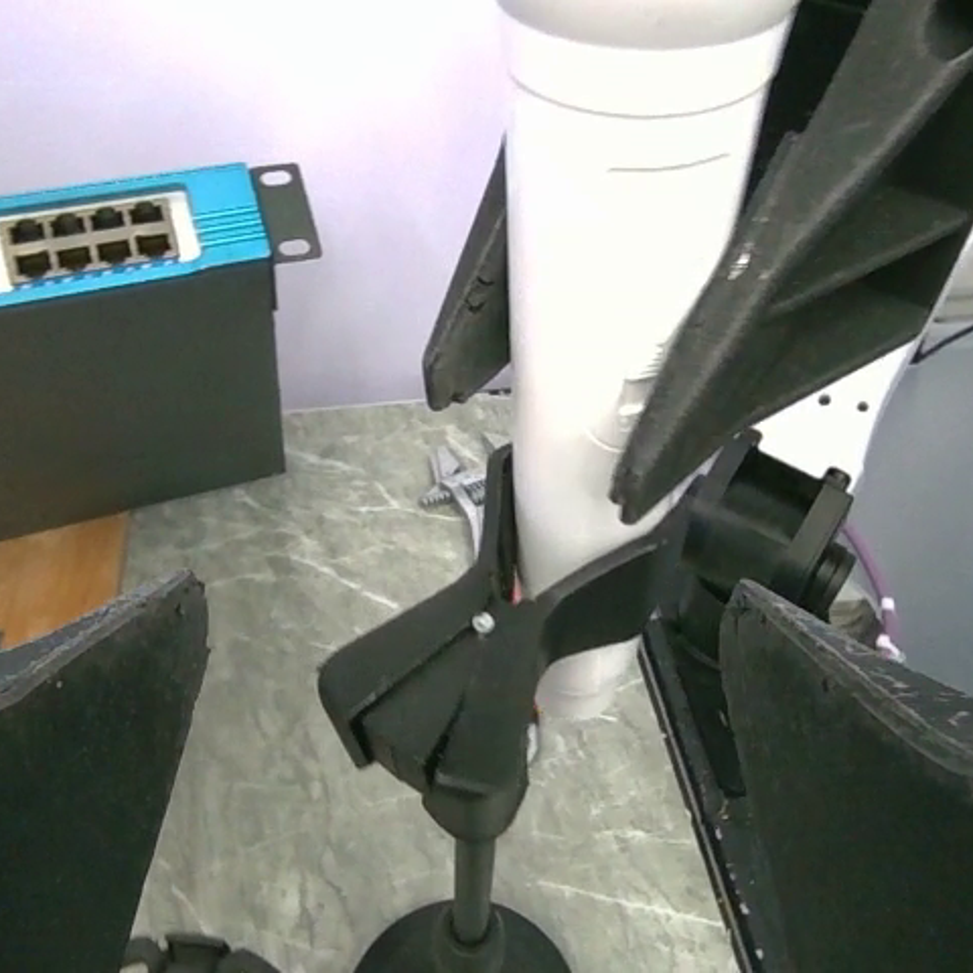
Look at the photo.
What's the z-distance of the metal bracket at (294, 244) from the camera?
(A) 63.2 centimetres
(B) 18.3 centimetres
(C) 34.0 centimetres
(C)
The metal bracket at (294, 244) left of the gripper?
(A) Yes
(B) No
(A)
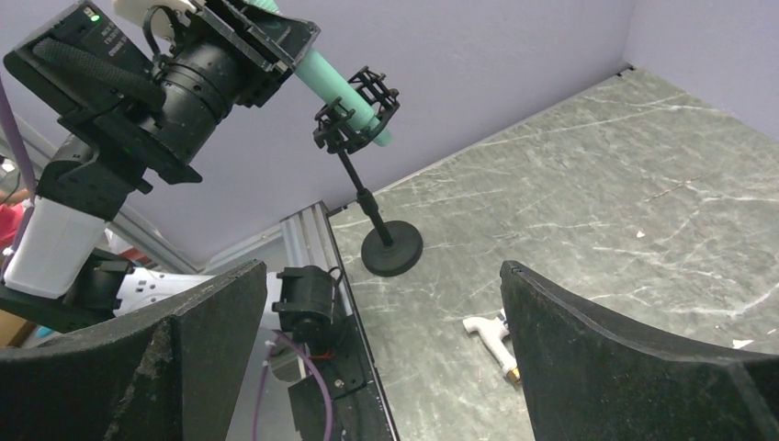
What's the z-distance of the teal-green microphone from the camera?
(A) 14.4 centimetres
(B) 40.5 centimetres
(C) 28.7 centimetres
(D) 20.3 centimetres
(B)
The teal-green microphone left of the gripper?
(A) No
(B) Yes
(B)
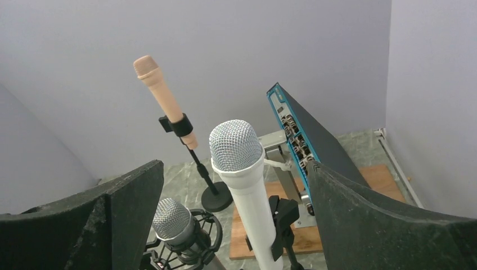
What's the z-distance of the silver microphone at (176, 225) from the camera?
(A) 17.1 centimetres
(B) 90.9 centimetres
(C) 29.8 centimetres
(D) 52.1 centimetres
(C)
The silver microphone at (176, 225) left of the gripper?
(A) No
(B) Yes
(B)
